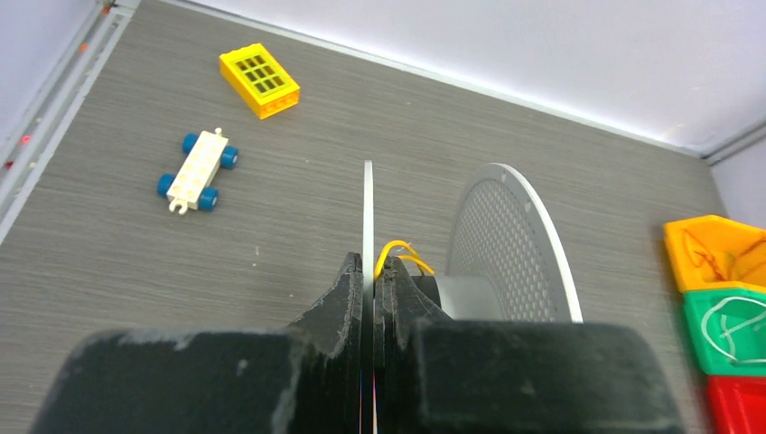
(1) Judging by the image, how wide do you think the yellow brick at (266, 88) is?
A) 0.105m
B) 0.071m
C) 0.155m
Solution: B
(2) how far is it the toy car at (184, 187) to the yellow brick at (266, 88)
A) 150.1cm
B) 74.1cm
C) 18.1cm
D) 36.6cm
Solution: C
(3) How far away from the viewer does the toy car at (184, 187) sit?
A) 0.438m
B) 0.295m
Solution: A
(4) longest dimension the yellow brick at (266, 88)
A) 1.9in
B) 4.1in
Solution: B
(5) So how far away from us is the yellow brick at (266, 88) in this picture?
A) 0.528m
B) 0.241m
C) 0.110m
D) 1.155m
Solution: A
